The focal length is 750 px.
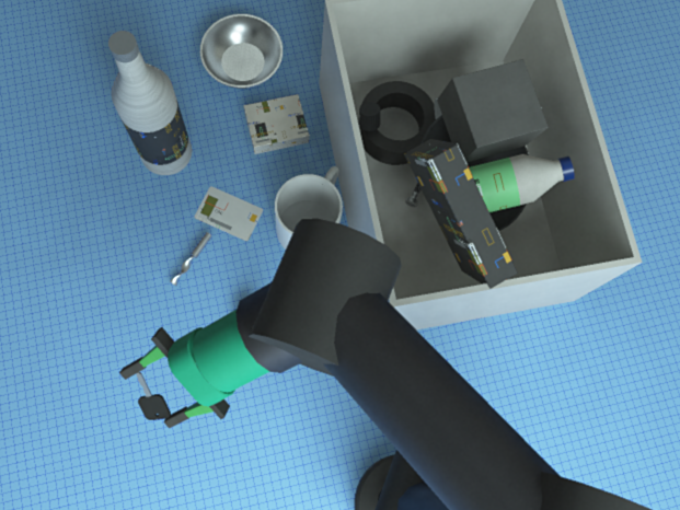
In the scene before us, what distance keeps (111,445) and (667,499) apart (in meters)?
0.751

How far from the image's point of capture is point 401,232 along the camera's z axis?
110.1 centimetres

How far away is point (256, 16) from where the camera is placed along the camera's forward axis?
3.743 feet

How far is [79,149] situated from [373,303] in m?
0.678

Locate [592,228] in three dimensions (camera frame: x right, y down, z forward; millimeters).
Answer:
(326, -35, 975)

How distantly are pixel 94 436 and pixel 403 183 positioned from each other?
55.8 cm

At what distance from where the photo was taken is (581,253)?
1020 mm

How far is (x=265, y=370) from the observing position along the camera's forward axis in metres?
0.664

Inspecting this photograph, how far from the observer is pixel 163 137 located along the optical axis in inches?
38.85

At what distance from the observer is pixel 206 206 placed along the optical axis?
3.593ft

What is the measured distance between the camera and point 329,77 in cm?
103.4

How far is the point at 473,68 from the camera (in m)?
1.179

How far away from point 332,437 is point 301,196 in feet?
1.115

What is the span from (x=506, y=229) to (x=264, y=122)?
0.389m

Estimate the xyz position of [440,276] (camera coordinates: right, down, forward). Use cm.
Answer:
(14.5, 3.1, 108.7)

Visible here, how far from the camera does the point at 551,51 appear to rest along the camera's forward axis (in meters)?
1.007

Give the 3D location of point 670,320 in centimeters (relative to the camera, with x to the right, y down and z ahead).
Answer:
(47.7, 9.4, 109.4)

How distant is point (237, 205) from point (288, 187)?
11.1 cm
